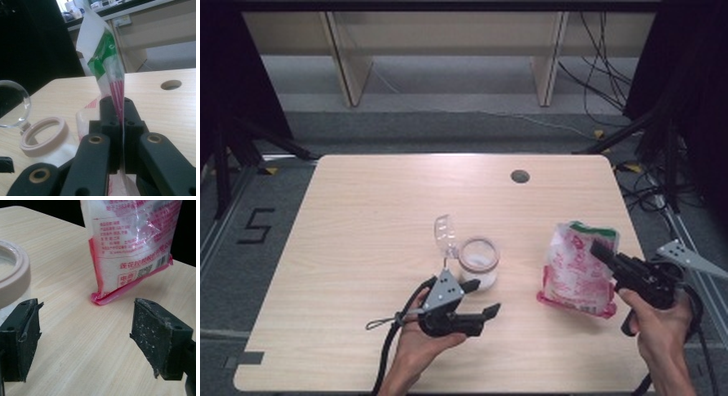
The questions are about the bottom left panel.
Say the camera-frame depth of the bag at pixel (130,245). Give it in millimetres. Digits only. 220
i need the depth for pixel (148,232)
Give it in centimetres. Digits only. 22.7
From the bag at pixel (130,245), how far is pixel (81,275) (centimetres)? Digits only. 10.2
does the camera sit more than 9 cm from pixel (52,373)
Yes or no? yes
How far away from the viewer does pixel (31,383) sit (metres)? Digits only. 0.145
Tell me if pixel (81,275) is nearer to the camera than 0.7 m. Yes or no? yes
